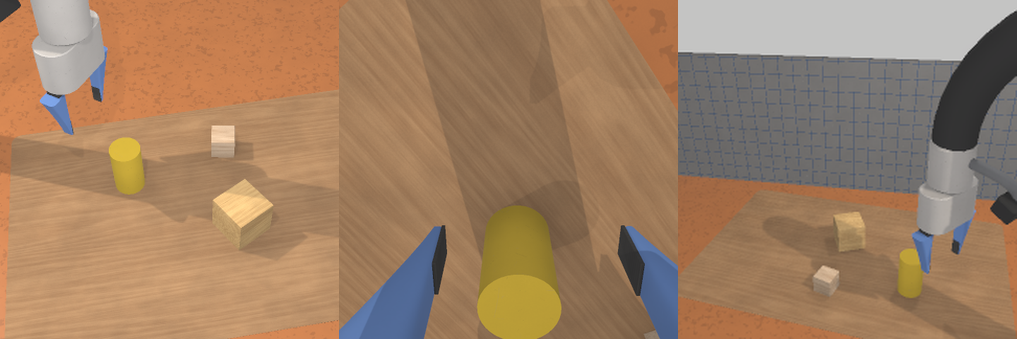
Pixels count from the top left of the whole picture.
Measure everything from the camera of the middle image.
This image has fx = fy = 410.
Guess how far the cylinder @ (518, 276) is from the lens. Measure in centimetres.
19.2 cm
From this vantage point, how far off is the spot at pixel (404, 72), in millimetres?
226 mm
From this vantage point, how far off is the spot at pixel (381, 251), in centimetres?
27.1 cm
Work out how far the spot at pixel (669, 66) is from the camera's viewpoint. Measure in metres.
0.225 m
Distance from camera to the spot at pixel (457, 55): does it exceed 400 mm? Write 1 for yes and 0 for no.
0
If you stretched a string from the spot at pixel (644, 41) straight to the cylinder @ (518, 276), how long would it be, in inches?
5.4 in
